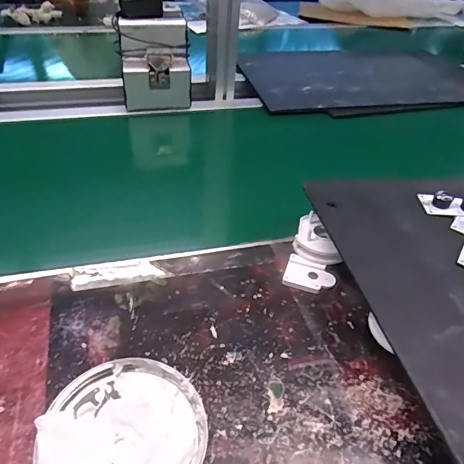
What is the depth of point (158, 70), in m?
0.743
